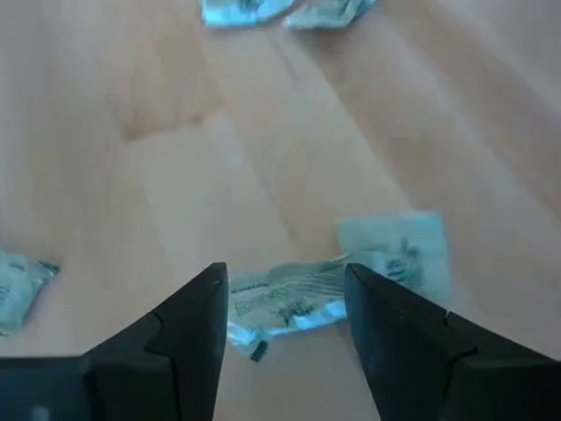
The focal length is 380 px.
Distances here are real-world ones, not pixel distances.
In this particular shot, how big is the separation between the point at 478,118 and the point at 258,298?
0.385 feet

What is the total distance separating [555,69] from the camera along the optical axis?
17.3 cm

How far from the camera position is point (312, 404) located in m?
0.114

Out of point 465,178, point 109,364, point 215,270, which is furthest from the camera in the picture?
point 465,178

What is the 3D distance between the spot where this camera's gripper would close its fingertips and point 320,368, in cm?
3.2

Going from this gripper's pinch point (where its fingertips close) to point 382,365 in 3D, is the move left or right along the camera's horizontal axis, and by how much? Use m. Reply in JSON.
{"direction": "right", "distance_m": 0.020}

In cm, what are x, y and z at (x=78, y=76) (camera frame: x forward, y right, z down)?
(15.9, -8.8, -5.8)

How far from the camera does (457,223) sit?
0.462 ft

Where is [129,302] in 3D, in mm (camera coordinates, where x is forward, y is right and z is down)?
(122, -51, 31)

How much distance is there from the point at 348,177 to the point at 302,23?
0.074 m

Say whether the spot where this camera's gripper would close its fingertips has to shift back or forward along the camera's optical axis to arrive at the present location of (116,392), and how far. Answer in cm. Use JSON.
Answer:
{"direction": "back", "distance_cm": 7.2}

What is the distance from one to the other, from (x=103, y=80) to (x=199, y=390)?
14.0 centimetres

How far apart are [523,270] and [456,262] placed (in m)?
0.023

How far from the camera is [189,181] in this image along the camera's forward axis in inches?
5.57

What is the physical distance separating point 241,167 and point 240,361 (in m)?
0.070

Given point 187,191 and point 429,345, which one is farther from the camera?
point 187,191

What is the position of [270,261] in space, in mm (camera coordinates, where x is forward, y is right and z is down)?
(131, -4, 18)

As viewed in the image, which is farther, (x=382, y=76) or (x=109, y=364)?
(x=382, y=76)

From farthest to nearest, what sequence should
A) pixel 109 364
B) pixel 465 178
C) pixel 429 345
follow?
pixel 465 178 → pixel 429 345 → pixel 109 364

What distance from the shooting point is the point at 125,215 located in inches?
5.29

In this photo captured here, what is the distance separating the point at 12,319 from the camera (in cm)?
11.4

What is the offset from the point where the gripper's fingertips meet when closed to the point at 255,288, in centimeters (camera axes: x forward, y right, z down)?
(1.2, -1.0, 0.5)

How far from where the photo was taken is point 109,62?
16.3 centimetres

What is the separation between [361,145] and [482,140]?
48 mm

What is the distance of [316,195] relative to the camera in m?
0.142

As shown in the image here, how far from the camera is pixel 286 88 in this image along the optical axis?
162 millimetres

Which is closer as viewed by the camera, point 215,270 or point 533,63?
point 215,270
